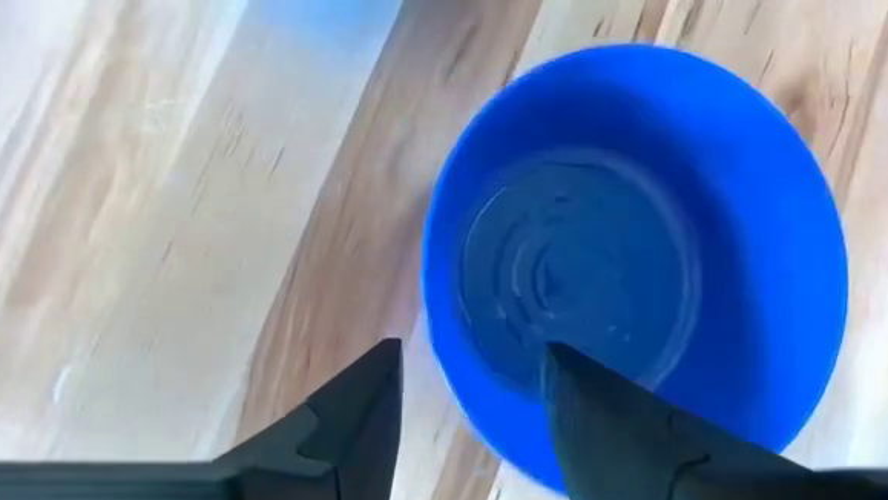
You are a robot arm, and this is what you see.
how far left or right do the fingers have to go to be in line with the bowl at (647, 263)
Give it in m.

Right by 0.060 m

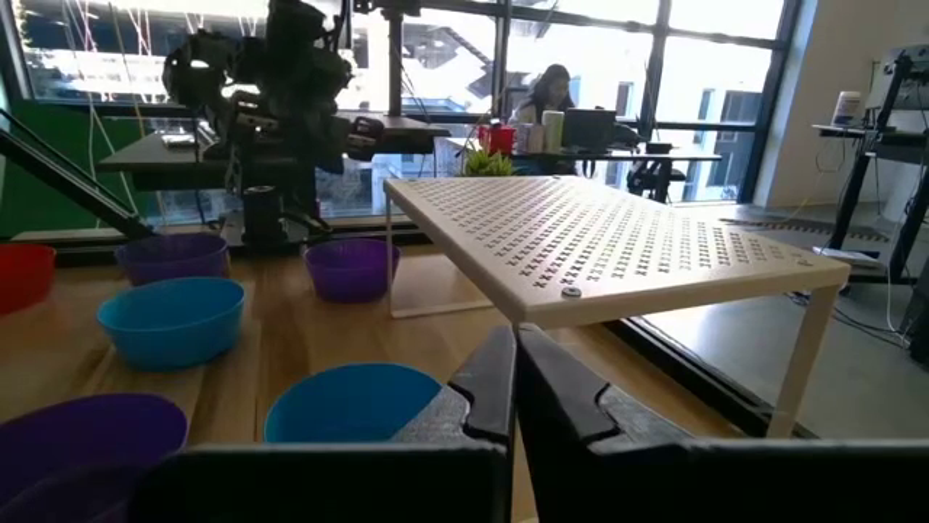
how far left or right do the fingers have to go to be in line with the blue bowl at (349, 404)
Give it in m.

Left by 0.102 m

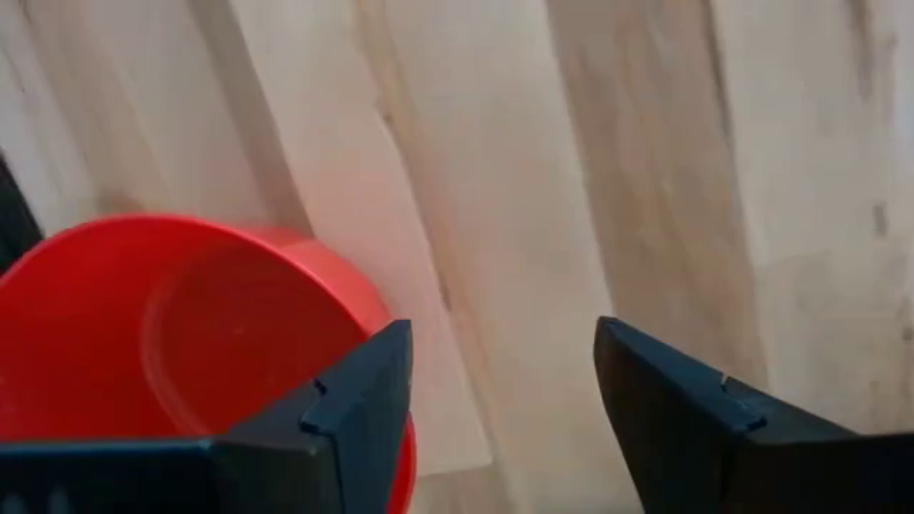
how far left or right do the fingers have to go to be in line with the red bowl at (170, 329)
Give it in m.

Left by 0.119 m

